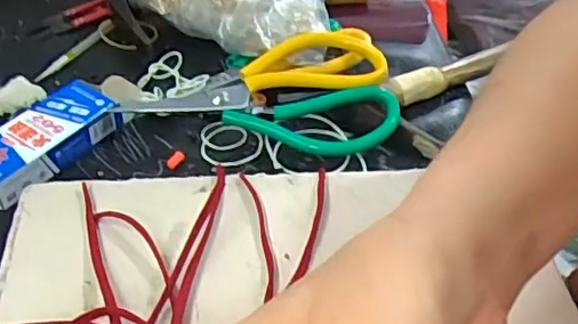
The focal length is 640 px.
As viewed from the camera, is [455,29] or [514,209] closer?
[514,209]

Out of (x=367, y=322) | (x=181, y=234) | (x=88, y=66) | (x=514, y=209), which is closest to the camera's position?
(x=367, y=322)

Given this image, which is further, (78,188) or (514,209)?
(78,188)

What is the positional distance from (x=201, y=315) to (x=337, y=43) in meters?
0.246

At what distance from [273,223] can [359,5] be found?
31.6 centimetres

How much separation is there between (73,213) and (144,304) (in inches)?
2.91

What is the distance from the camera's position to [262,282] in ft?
1.095

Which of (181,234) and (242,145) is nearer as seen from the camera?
(181,234)

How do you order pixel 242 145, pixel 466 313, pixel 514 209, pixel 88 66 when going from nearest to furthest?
pixel 466 313, pixel 514 209, pixel 242 145, pixel 88 66

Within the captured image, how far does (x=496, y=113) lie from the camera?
253 mm

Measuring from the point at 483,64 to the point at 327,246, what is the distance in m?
0.259

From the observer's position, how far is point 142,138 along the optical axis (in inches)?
17.61

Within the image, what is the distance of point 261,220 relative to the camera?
362 mm

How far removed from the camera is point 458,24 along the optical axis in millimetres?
1906

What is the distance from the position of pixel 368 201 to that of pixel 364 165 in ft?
0.239

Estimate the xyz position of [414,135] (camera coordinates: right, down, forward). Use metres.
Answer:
(0.087, -0.019, 0.450)

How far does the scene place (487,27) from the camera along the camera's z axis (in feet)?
6.383

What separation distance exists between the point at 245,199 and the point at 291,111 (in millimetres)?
95

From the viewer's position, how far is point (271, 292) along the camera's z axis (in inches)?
13.03

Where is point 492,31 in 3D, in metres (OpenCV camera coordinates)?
(0.616, -0.395, 1.959)

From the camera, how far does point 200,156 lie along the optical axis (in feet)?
1.441

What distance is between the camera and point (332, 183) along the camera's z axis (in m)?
0.388

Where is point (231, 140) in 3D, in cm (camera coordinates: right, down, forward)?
(-4.1, -1.5, 45.2)
